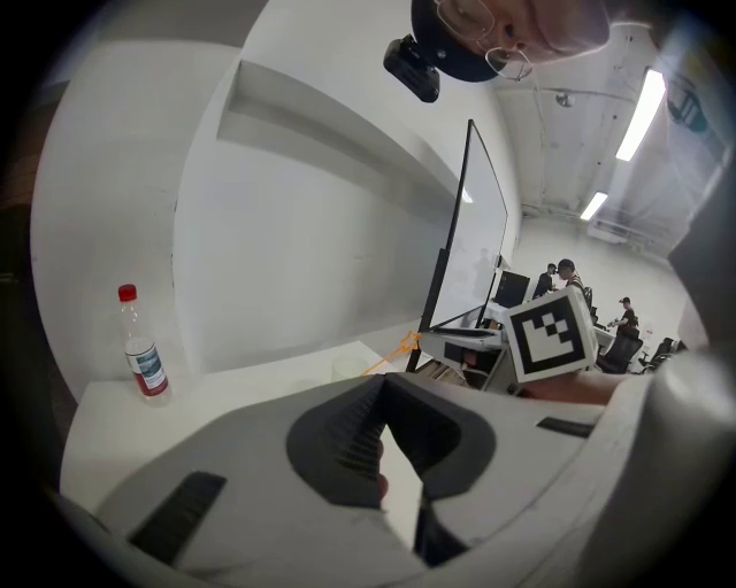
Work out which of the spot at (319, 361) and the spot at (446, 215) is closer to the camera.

The spot at (319, 361).

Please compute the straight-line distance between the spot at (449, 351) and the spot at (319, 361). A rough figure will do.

37 cm.

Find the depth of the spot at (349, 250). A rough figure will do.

66 cm.

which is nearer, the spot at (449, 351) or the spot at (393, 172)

The spot at (449, 351).

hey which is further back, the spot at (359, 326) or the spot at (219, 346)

The spot at (359, 326).

